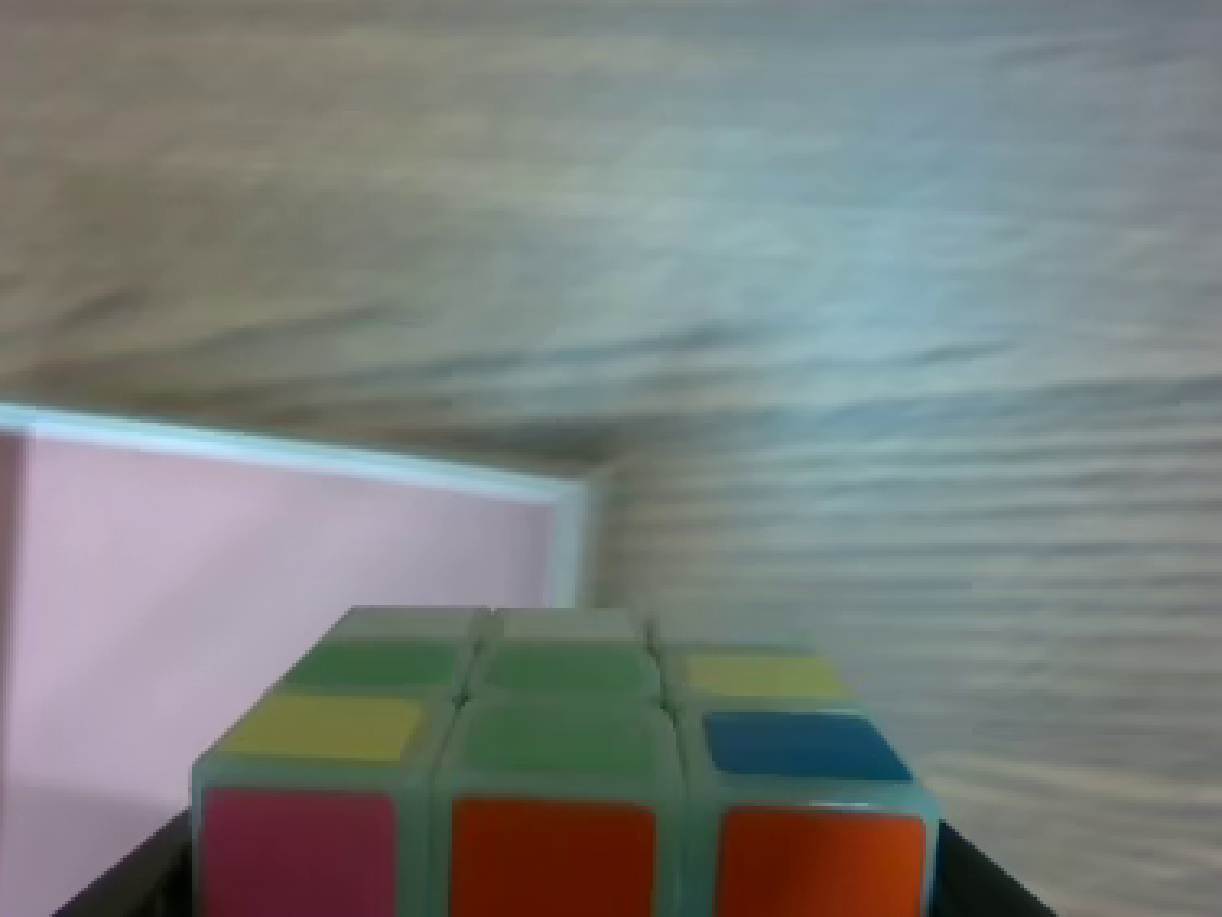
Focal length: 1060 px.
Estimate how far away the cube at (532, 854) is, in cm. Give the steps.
True span ~ 1.7 cm
Edge pixels: (440, 850), (677, 861)
Span in the image = sqrt((677 - 440)**2 + (861 - 850)**2) = 237 px
Depth = focal length * true span / span in the image = 1060 * 1.7 / 237 = 7.6 cm
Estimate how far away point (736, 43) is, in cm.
30.3
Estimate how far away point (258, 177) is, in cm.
32.5
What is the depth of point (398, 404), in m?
0.323
